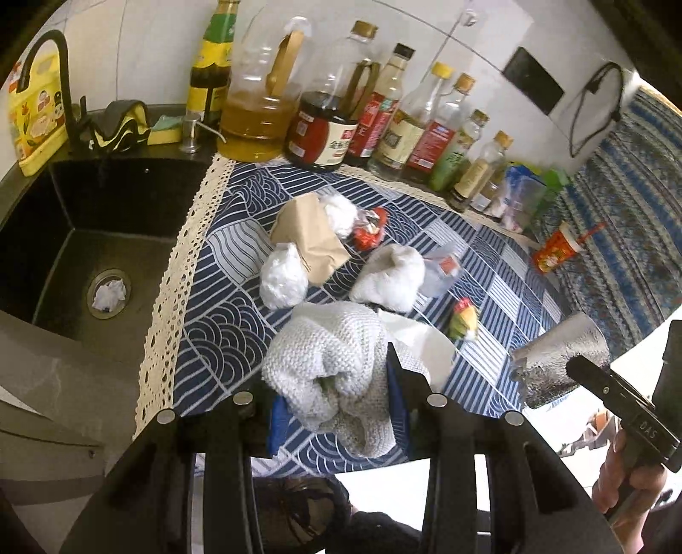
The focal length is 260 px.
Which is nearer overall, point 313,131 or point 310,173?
point 313,131

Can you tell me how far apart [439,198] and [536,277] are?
11.92 inches

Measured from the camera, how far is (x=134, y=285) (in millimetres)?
368

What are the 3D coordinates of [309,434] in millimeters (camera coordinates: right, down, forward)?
(-27, 125, 193)

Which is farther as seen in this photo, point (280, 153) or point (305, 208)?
point (280, 153)

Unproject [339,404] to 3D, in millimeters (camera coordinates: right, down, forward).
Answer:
(-1, 47, 97)

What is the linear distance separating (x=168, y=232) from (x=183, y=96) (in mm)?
271

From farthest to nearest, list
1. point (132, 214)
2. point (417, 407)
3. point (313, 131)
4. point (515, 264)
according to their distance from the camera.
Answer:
1. point (515, 264)
2. point (132, 214)
3. point (313, 131)
4. point (417, 407)

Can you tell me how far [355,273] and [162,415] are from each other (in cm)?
26.4

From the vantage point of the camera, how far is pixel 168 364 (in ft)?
0.59

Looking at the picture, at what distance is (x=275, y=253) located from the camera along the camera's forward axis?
0.747 ft

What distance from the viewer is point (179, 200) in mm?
372

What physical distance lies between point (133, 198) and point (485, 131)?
27.68 inches

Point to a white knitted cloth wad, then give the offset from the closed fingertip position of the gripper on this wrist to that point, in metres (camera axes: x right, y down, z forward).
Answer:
(333, 367), offset (-0.003, -0.006, -0.043)

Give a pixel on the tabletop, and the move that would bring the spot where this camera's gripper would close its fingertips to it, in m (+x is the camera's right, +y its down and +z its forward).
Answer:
(213, 341), offset (-0.112, 0.015, 0.077)

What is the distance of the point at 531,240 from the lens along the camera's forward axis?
611 mm

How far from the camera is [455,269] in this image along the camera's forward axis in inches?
11.25

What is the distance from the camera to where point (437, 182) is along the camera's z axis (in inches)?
19.42

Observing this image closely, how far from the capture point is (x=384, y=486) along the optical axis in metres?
0.20
